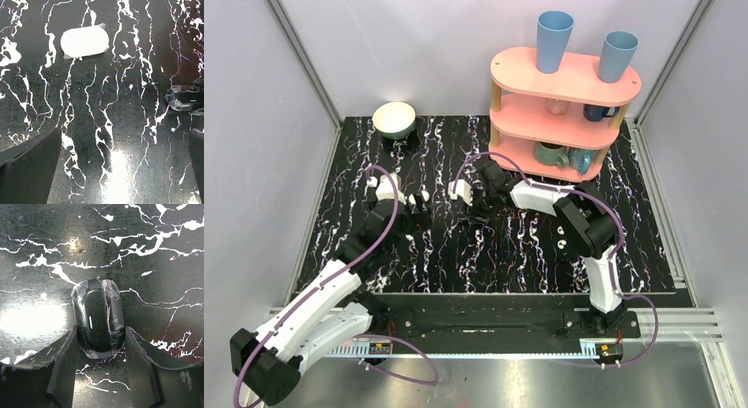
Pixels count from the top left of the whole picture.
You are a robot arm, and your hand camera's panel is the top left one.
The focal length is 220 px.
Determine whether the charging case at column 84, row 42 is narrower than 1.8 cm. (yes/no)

No.

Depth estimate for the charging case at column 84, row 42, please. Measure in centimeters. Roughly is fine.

About 30 cm from the camera.

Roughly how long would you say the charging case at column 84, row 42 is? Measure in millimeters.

That's around 67 mm.

